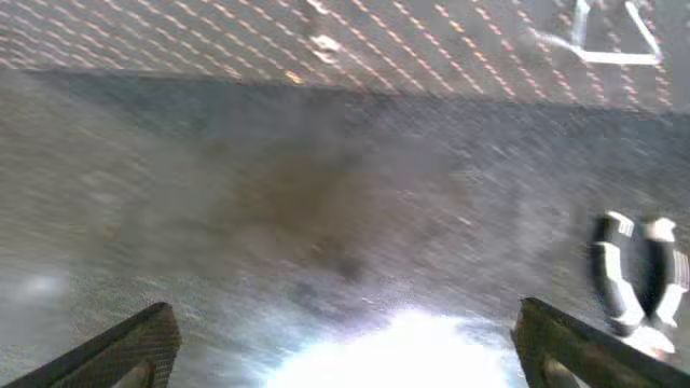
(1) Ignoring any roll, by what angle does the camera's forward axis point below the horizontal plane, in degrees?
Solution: 79
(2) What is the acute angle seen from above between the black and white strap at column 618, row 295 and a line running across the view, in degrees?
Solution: 86
